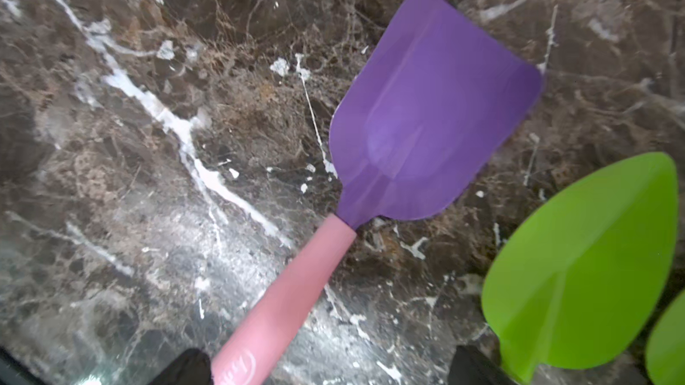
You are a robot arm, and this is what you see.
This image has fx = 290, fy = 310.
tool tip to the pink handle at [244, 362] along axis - 2 centimeters.
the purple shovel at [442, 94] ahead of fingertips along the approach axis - 8 centimeters.
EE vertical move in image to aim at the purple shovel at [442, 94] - Up.
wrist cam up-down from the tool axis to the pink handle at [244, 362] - 3 centimeters down.
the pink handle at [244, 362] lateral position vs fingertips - 4 centimeters left.
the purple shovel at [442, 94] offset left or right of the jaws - 5 centimeters right.
